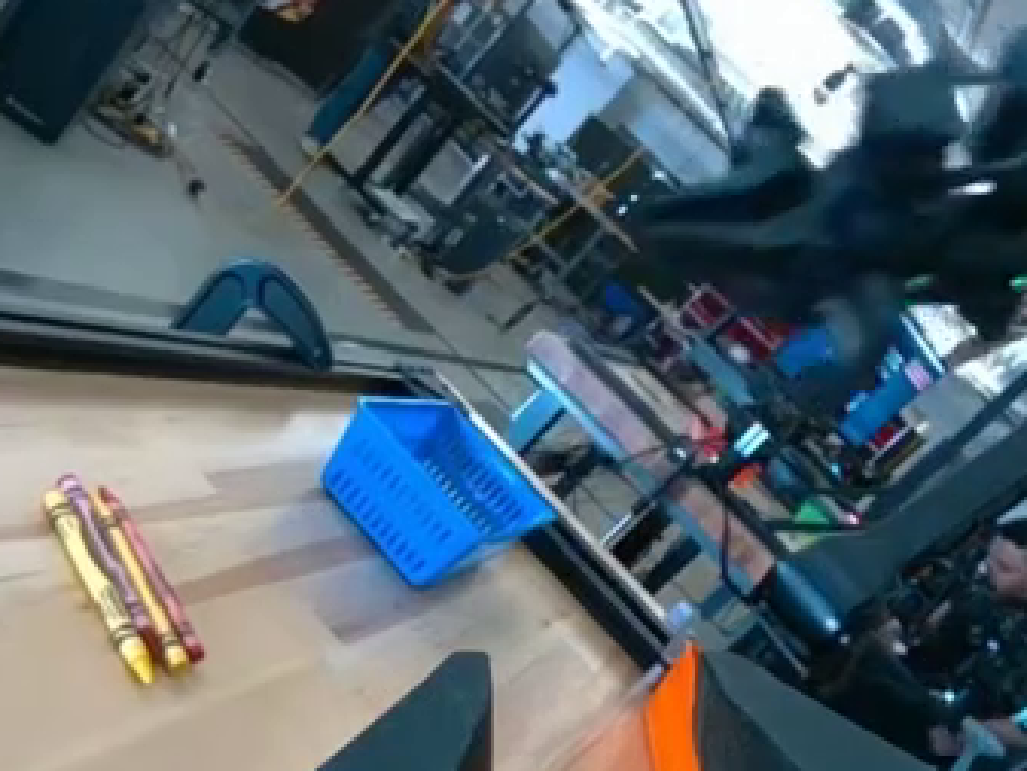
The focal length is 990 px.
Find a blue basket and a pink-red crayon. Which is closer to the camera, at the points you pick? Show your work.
Blue basket: at (425, 483), depth ≈ 55.0 cm
Pink-red crayon: at (153, 571), depth ≈ 39.3 cm
Compare the depths: 39.3 < 55.0
Answer: pink-red crayon
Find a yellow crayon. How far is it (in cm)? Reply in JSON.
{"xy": [59, 507], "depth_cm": 38.2}
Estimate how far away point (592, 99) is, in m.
4.80
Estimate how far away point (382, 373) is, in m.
0.78
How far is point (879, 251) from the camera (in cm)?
46.0
